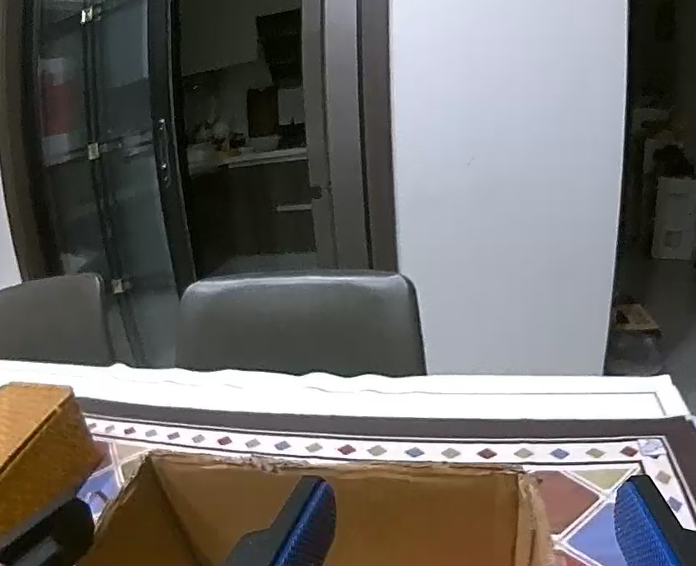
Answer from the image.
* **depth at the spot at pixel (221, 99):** 3.73 m
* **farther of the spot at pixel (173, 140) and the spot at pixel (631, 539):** The spot at pixel (173, 140)
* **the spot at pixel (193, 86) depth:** 3.67 m
